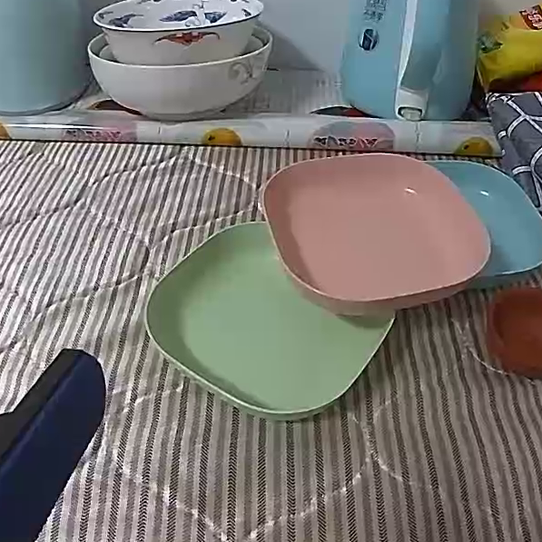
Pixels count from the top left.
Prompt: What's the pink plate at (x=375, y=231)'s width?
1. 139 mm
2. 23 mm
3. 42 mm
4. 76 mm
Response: 1

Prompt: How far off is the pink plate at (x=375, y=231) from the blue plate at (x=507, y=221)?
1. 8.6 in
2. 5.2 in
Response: 2

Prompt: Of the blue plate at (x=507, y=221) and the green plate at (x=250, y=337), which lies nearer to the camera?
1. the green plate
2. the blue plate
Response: 1

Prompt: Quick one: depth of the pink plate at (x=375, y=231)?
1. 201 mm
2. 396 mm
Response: 2

